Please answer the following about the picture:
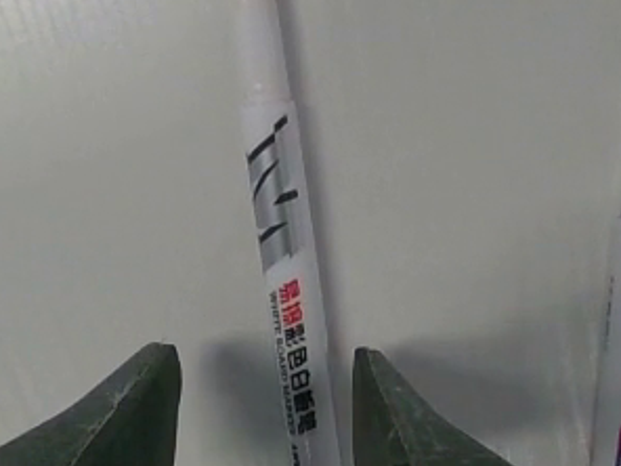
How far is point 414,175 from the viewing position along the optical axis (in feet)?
0.494

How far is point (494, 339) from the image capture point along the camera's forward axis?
15.6cm

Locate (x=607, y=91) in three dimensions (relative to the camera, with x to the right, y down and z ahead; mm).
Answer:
(52, -25, 145)

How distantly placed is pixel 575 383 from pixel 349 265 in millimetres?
49

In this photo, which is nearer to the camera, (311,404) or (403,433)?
(403,433)

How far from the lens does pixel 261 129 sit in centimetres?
14.8

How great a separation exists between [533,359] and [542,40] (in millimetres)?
59

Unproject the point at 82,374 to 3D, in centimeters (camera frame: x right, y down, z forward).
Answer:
(-4.6, 2.9, 16.4)

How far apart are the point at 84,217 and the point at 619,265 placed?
3.92 inches

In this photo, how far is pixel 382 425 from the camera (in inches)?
4.11

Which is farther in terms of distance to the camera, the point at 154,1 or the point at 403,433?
the point at 154,1

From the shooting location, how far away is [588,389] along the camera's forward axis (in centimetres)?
15.7

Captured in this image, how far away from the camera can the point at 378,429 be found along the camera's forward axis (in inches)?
4.14

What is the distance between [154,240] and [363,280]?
0.041 meters

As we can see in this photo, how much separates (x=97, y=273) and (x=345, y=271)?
1.89 inches

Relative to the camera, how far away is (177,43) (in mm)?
149

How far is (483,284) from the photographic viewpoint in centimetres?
15.4

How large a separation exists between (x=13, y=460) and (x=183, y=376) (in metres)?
0.073

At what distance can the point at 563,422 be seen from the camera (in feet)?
0.520

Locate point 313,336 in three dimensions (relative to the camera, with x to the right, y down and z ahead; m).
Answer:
(0.001, 0.019, 0.153)
